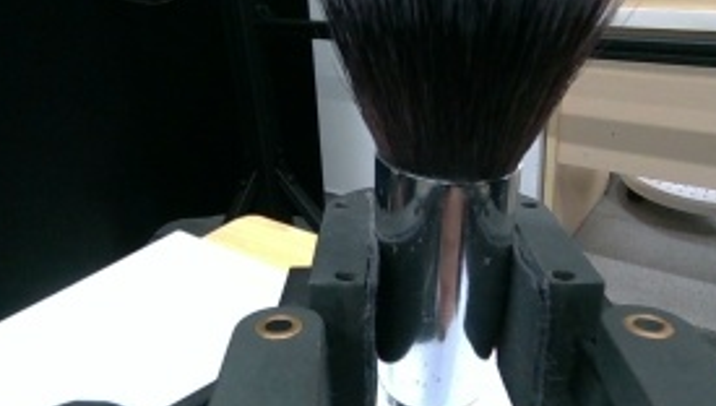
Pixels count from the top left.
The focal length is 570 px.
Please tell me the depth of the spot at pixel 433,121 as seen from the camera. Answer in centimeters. Looks like 7.4 centimeters.
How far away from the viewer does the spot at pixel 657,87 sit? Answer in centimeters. I'd say 121.3 centimeters.
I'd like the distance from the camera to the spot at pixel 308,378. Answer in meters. I'd say 0.062 meters.
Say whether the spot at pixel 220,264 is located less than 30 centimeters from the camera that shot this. No.
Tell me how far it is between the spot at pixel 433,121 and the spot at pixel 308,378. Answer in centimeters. approx 3.6 centimeters
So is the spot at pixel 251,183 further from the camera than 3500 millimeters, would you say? No.
